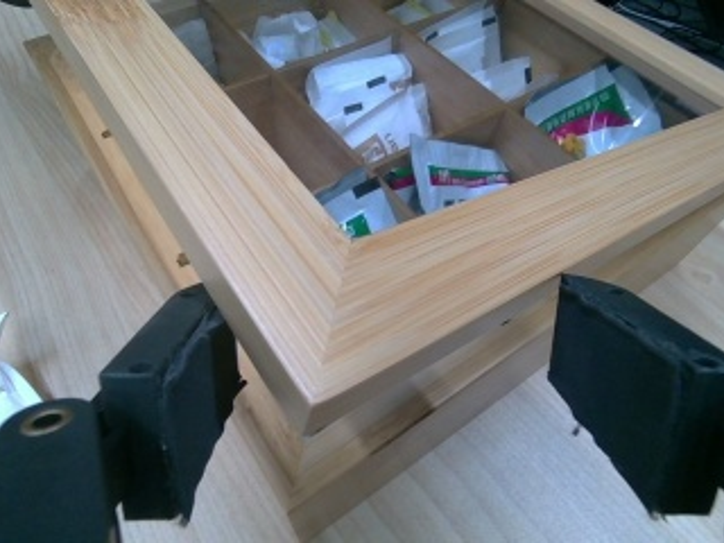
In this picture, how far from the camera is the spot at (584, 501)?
Approx. 0.190 metres
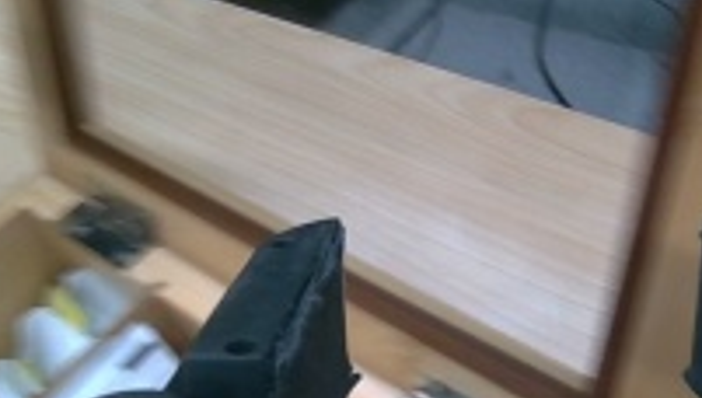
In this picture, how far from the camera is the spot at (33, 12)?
Approx. 0.236 metres
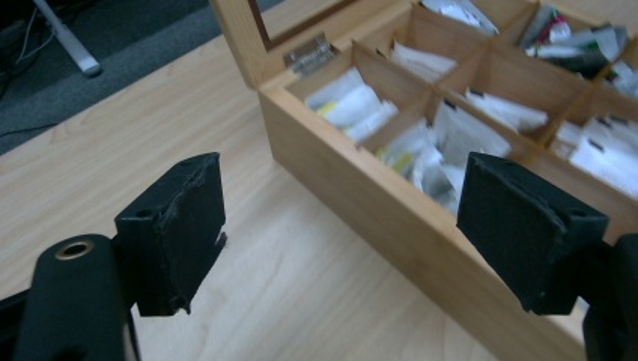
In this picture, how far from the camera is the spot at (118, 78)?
Approx. 1.363 metres
